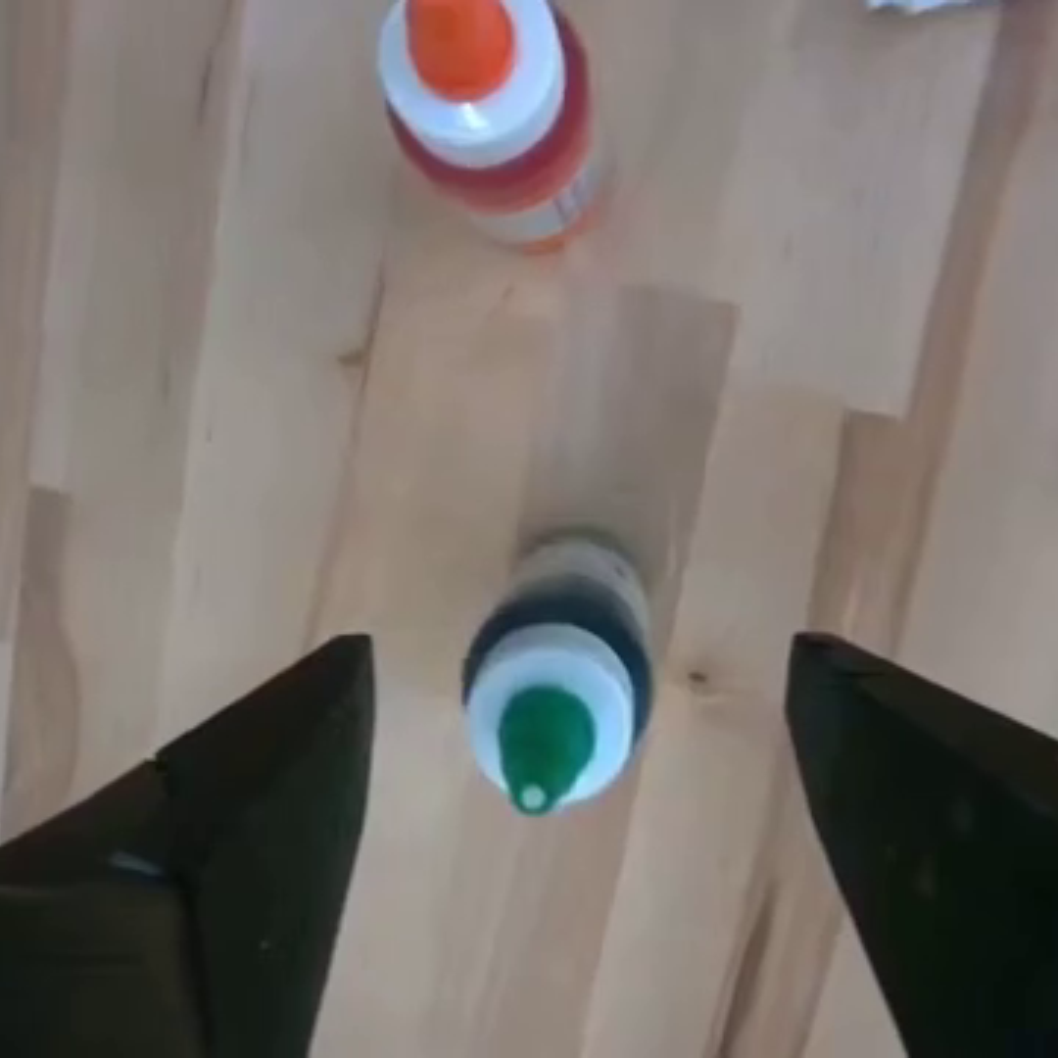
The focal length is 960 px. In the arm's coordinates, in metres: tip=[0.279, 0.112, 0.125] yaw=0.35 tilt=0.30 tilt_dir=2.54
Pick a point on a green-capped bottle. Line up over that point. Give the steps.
Green-capped bottle: pixel (556, 700)
Spot straight below the gripper: (646, 534)
Gap right in the image ≈ -0.010 m
Gap up in the image ≈ -0.015 m
Image right, in the arm's axes = (cos(yaw), sin(yaw)) = (cos(0.35), sin(0.35)) = (0.939, 0.343)
Image up, in the arm's axes = (-sin(yaw), cos(yaw)) = (-0.343, 0.939)
Move = gap right × image right + gap up × image up = -0.010 × (0.939, 0.343) + (-0.015) × (-0.343, 0.939) = (-0.004, -0.018) m
Goal = tip + move = (0.279, 0.112) + (-0.004, -0.018) = (0.275, 0.094) m
Length of the move = √((-0.004)² + (-0.018)²) = 0.018 m
Lined up before moving (within 0.02 m)? 0.018 < 0.02, so yes
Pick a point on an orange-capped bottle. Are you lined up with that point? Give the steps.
Orange-capped bottle: pixel (495, 107)
Spot straight below the gripper: (646, 534)
Gap right in the image ≈ -0.019 m
Gap up in the image ≈ 0.075 m
Image right, in the arm's axes = (cos(yaw), sin(yaw)) = (cos(0.35), sin(0.35)) = (0.939, 0.343)
Image up, in the arm's axes = (-sin(yaw), cos(yaw)) = (-0.343, 0.939)
Move = gap right × image right + gap up × image up = -0.019 × (0.939, 0.343) + 0.075 × (-0.343, 0.939) = (-0.044, 0.064) m
Goal = tip + move = (0.279, 0.112) + (-0.044, 0.064) = (0.235, 0.176) m
Length of the move = √((-0.044)² + 0.064²) = 0.078 m
Lined up (within 0.02 m)? 0.078 ≥ 0.02, so no
